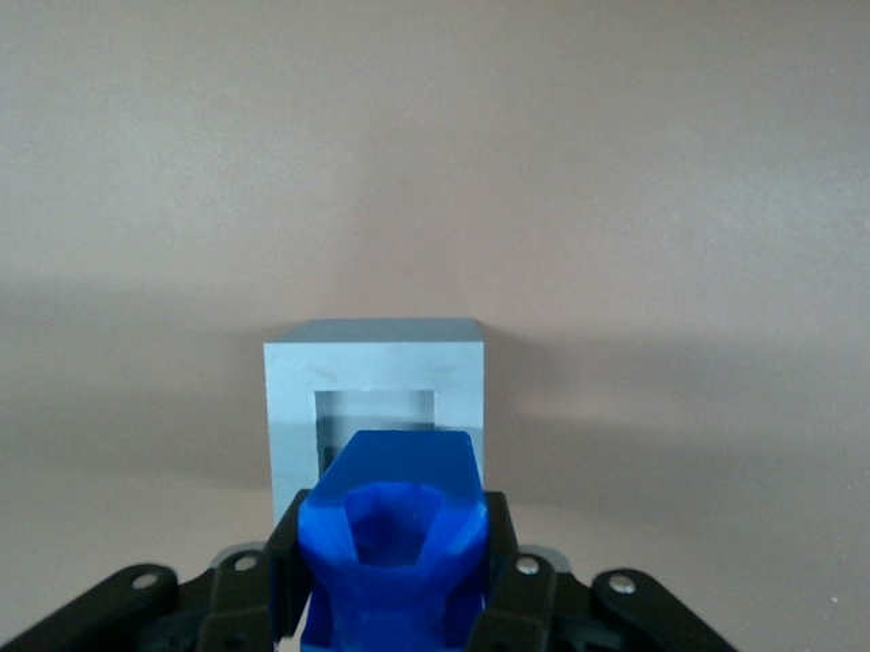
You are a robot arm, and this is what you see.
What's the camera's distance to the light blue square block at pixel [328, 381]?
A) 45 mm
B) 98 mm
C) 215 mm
C

